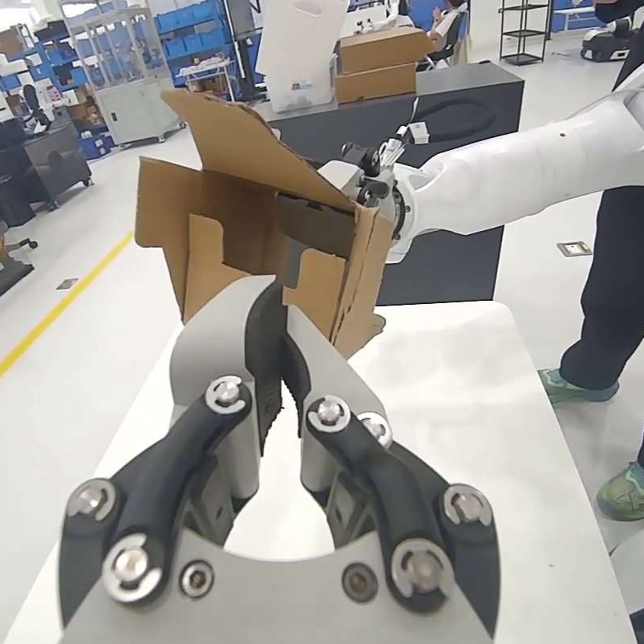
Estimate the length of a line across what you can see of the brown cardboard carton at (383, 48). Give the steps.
Actual size ≈ 23.0 cm
Endpoints: (339, 57), (431, 40)
Size in the image = √((431 − 339)² + (57 − 40)²) = 94 px
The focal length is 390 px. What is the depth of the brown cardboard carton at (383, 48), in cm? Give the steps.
Depth = focal length × actual size ÷ size in the image = 390 × 23.0 ÷ 94 = 95.4 cm
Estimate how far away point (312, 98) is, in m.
1.085
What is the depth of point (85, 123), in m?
5.301
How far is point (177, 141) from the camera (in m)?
5.169
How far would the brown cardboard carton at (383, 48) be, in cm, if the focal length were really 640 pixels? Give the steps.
Depth = focal length × actual size ÷ size in the image = 640 × 23.0 ÷ 94 = 156.6 cm
